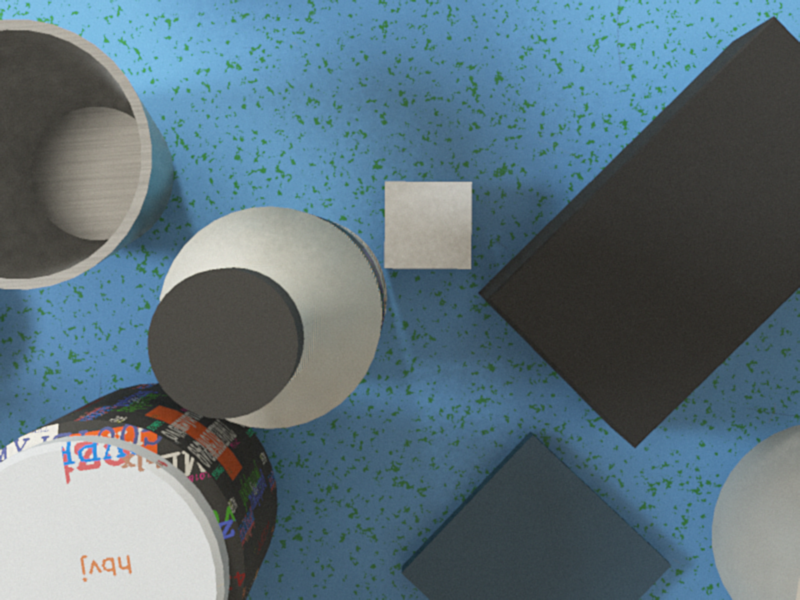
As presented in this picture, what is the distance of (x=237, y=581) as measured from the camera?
38.6 centimetres

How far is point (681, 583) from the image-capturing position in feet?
1.63

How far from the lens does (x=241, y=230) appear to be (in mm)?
338

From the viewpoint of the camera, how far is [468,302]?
1.618 feet

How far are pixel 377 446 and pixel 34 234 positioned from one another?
147 mm

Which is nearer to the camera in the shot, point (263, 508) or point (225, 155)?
point (263, 508)

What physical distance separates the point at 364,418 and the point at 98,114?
0.491 feet

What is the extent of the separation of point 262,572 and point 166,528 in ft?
0.45

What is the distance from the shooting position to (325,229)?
35.0 cm

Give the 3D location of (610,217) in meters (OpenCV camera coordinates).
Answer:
(0.070, -0.027, 0.436)

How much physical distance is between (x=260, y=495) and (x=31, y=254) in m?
0.11

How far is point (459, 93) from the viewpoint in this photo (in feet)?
1.61

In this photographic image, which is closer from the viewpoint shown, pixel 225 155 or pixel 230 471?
pixel 230 471

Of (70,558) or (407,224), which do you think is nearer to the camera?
(70,558)

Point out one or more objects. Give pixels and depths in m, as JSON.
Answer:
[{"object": "cube", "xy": [428, 225], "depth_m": 0.462}, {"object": "cup", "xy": [71, 157], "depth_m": 0.487}]

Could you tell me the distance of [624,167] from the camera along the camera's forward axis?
1.427 feet

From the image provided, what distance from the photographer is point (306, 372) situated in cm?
31.9

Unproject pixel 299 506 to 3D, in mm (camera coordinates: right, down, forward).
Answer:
(-38, 78, 496)
